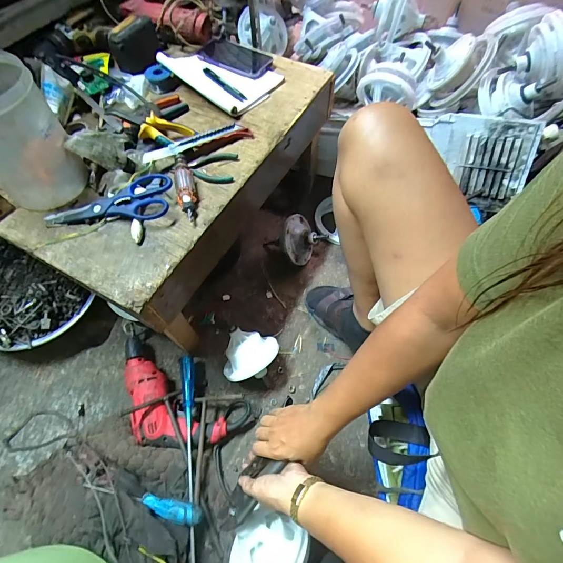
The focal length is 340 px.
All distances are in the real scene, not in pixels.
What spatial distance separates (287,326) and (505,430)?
1.954 ft

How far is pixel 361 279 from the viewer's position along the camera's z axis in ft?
1.92

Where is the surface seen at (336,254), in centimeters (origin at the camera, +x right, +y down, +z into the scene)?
(14.8, -7.3, 91.2)

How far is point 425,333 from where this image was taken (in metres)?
0.35

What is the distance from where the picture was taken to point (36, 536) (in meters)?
0.60

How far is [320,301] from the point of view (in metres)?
0.79

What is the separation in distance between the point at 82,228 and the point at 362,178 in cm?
43.3

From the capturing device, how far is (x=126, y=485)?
0.61m

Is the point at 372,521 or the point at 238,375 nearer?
the point at 372,521

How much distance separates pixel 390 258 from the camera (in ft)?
1.52

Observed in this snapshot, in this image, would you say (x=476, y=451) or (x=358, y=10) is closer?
(x=476, y=451)

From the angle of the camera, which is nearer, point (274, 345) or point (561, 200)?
point (561, 200)

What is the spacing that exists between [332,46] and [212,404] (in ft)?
3.04

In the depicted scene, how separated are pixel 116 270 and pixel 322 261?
53.5cm

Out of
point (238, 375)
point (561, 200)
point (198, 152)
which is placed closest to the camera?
point (561, 200)

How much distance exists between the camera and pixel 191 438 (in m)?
0.65

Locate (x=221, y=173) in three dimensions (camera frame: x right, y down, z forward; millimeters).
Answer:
(-105, -187, 590)

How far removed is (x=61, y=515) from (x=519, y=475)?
74.7 cm

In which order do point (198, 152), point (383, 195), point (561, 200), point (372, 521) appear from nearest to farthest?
point (561, 200), point (372, 521), point (383, 195), point (198, 152)

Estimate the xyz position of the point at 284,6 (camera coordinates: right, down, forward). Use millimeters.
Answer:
(9, -755, 930)

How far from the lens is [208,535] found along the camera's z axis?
585 mm

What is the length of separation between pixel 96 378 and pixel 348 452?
22.17 inches

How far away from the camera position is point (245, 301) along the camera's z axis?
0.84 meters
